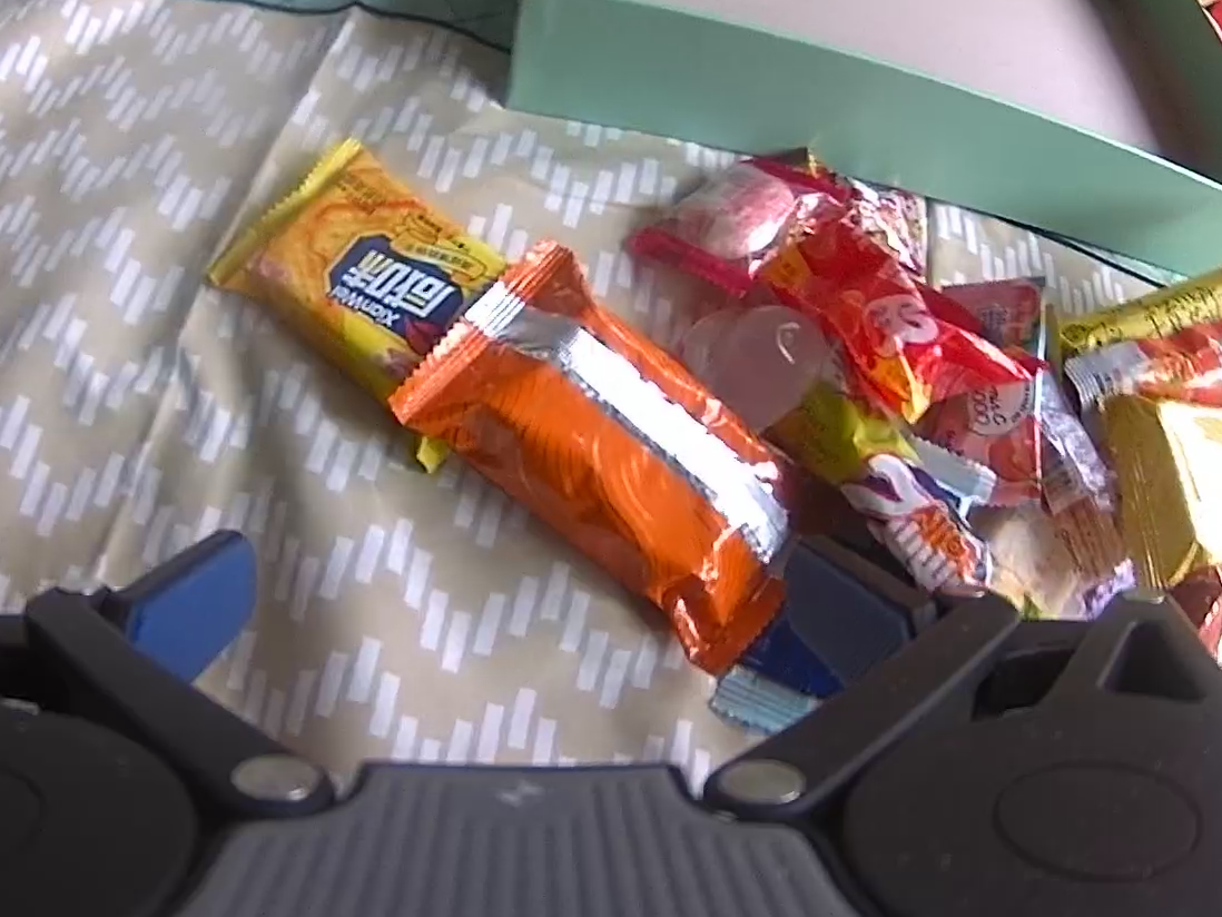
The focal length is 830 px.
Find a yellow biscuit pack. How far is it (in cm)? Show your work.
Pixel: (350, 255)
Endpoints: (303, 334), (415, 195)
Size in the image = √((415 - 303)² + (334 - 195)²) = 179 px
True size ≈ 5.3 cm
Distance from the camera = focal length · true size / size in the image = 830 · 5.3 / 179 = 24.6 cm
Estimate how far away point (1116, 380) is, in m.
0.222
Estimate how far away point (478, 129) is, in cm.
27.5
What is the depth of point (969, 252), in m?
0.287
